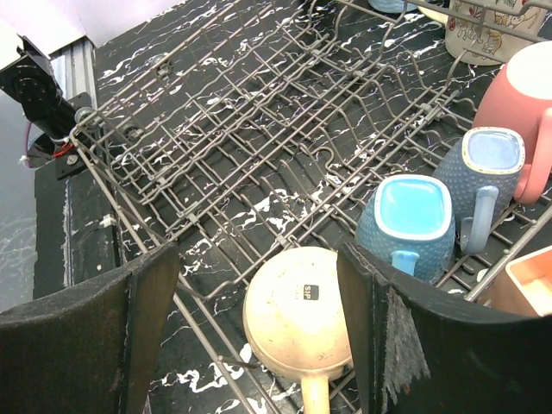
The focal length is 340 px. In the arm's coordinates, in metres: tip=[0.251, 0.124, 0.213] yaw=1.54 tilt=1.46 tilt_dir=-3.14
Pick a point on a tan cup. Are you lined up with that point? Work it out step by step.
Tan cup: pixel (294, 319)
Spot straight below the gripper: (299, 308)
Gap right in the image ≈ -0.004 m
Gap up in the image ≈ -0.007 m
Image right, in the arm's axes = (cos(yaw), sin(yaw)) = (cos(1.54), sin(1.54)) = (0.031, 1.000)
Image up, in the arm's axes = (-sin(yaw), cos(yaw)) = (-1.000, 0.031)
Move = gap right · image right + gap up · image up = -0.004 · (0.031, 1.000) + (-0.007) · (-1.000, 0.031) = (0.007, -0.004) m
Goal = tip + move = (0.251, 0.124) + (0.007, -0.004) = (0.258, 0.120) m
Distance to move = √(0.007² + (-0.004)²) = 0.008 m
Lined up (within 0.02 m)? 0.008 < 0.02, so yes
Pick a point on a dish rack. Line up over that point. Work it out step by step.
Dish rack: pixel (247, 147)
Spot straight below the gripper: (299, 308)
Gap right in the image ≈ -0.077 m
Gap up in the image ≈ 0.251 m
Image right, in the arm's axes = (cos(yaw), sin(yaw)) = (cos(1.54), sin(1.54)) = (0.031, 1.000)
Image up, in the arm's axes = (-sin(yaw), cos(yaw)) = (-1.000, 0.031)
Move = gap right · image right + gap up · image up = -0.077 · (0.031, 1.000) + 0.251 · (-1.000, 0.031) = (-0.253, -0.069) m
Goal = tip + move = (0.251, 0.124) + (-0.253, -0.069) = (-0.002, 0.055) m
Distance to move = √((-0.253)² + (-0.069)²) = 0.262 m
Lined up to begin with (within 0.02 m)? 0.262 ≥ 0.02, so no
